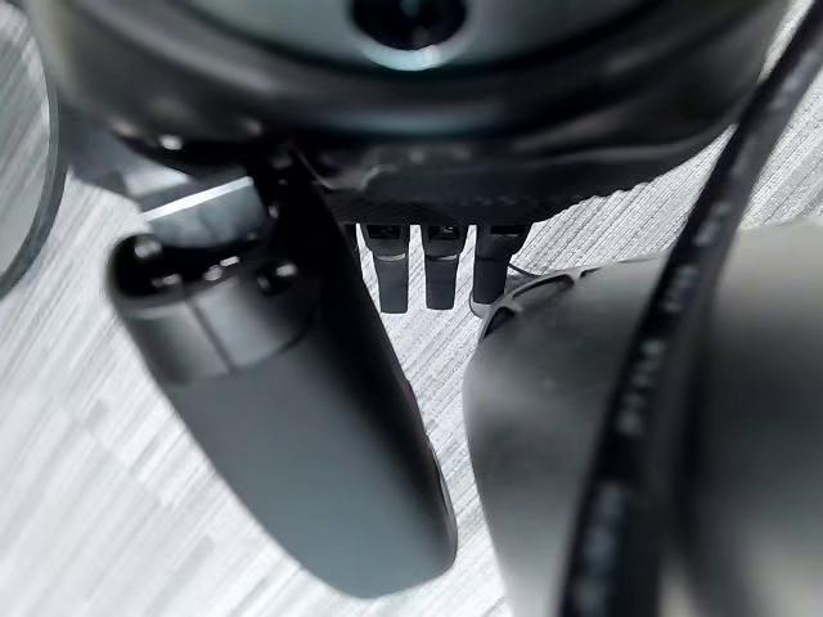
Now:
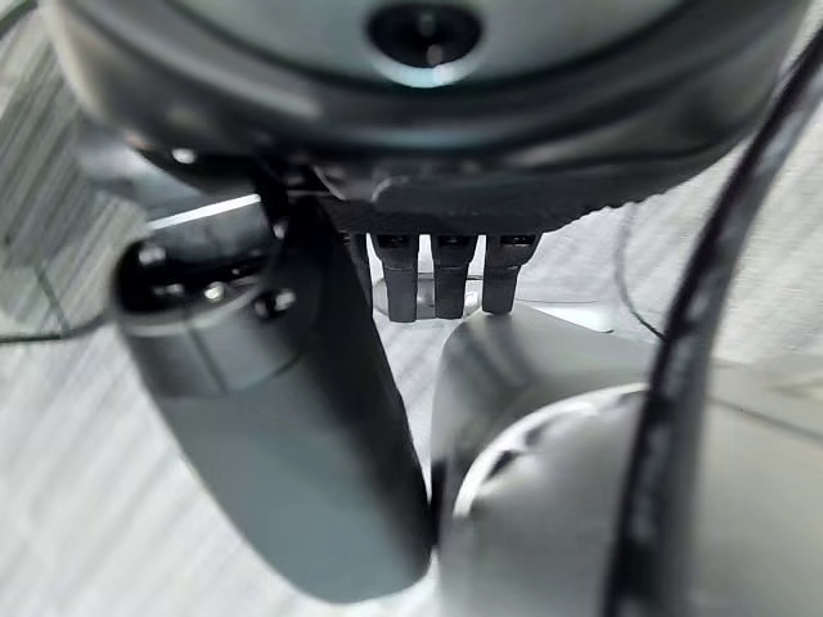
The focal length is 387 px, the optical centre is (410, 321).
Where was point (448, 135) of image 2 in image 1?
moved
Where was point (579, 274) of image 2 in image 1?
hidden
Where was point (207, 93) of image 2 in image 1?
on the gripper
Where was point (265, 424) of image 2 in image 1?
moved
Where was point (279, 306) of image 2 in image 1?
moved
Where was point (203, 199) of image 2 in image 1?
moved
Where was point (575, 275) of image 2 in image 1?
hidden
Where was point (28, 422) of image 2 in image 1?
out of view
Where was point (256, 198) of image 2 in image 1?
moved
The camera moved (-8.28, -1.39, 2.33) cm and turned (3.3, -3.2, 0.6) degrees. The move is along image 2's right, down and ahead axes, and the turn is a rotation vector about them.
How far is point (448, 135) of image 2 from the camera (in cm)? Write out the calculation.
In image 1: it moved, so can't triangulate
Depth by eye: about 4.9 cm
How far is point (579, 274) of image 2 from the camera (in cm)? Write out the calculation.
In image 1: hidden, so can't triangulate
Depth by eye: about 59.9 cm
